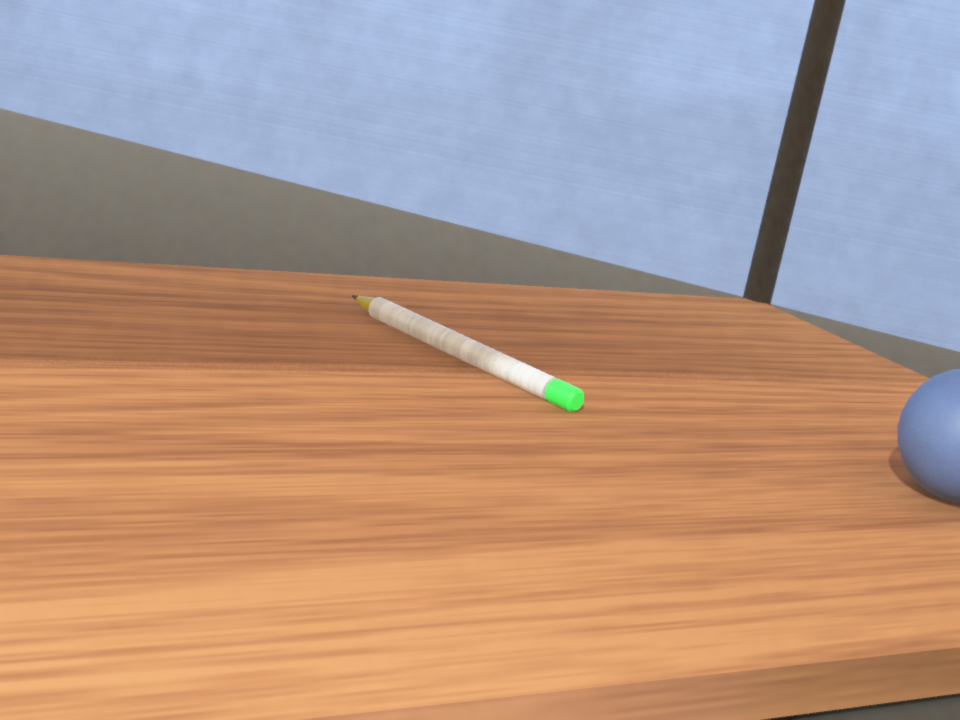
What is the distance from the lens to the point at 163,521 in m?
0.32

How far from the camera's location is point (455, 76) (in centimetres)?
270.3

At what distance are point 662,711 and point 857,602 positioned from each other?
0.251ft

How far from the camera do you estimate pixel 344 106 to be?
2732 mm

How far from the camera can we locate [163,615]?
27.4cm

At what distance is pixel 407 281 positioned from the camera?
1.888 feet

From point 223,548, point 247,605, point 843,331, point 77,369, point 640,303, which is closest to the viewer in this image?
point 247,605

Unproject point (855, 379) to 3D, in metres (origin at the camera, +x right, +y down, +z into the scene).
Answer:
(0.143, 0.007, 0.557)

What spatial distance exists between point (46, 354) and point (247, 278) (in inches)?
5.24

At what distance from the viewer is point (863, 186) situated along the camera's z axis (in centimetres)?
269.8

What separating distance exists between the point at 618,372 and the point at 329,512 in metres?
0.19

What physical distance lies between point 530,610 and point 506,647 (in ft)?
0.06

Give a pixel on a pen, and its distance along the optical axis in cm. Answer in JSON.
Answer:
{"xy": [475, 353], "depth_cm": 47.2}

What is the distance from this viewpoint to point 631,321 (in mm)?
581

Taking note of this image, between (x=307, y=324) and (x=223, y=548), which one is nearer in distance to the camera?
(x=223, y=548)

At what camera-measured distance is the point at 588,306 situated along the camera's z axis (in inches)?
23.33

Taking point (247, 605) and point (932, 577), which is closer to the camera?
point (247, 605)

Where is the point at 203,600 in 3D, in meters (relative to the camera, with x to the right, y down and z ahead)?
(-0.054, 0.047, 0.283)
